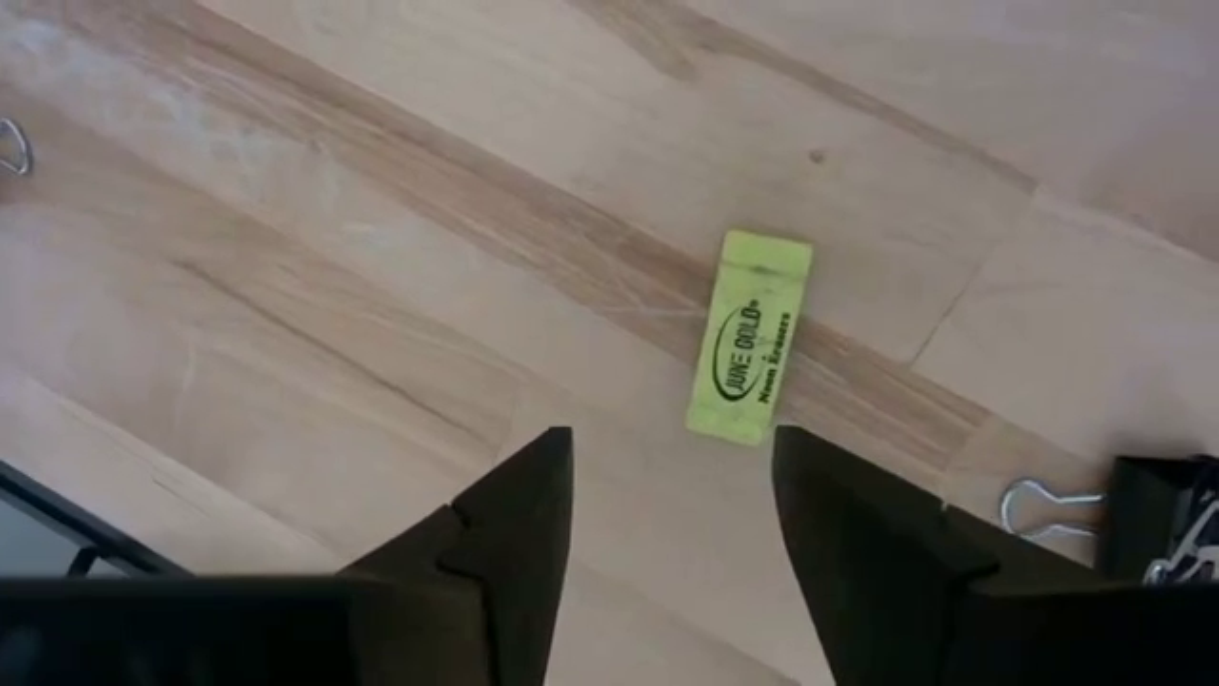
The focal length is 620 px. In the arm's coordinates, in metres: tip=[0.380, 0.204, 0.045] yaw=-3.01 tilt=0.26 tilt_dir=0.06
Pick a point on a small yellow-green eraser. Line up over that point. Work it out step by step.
Small yellow-green eraser: at (764, 263)
Going straight down, the gripper lands at: (702, 366)
Error right in the image ≈ 0.011 m
Error up in the image ≈ 0.025 m
Image right, in the arm's axes = (cos(yaw), sin(yaw)) = (cos(-3.01), sin(-3.01)) = (-0.991, -0.131)
Image up, in the arm's axes = (-sin(yaw), cos(yaw)) = (0.131, -0.991)
Move = error right × image right + error up × image up = 0.011 × (-0.991, -0.131) + 0.025 × (0.131, -0.991) = (-0.008, -0.026) m
New position = tip + move = (0.380, 0.204) + (-0.008, -0.026) = (0.372, 0.178) m
Length of the move = √((-0.008)² + (-0.026)²) = 0.027 m
Lined up before the move (within 0.02 m)? 0.027 ≥ 0.02, so no
